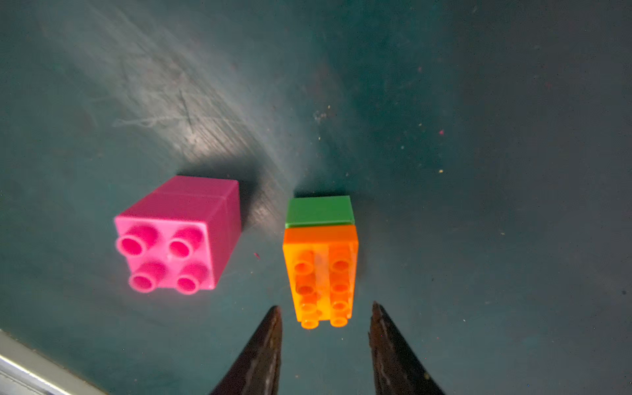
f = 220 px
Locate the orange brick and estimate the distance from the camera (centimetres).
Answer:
[321, 274], 10.4 cm
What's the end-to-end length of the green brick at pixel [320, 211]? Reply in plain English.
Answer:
Based on the photo, the length of the green brick at pixel [320, 211] is estimated at 3.3 cm.
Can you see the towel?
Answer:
no
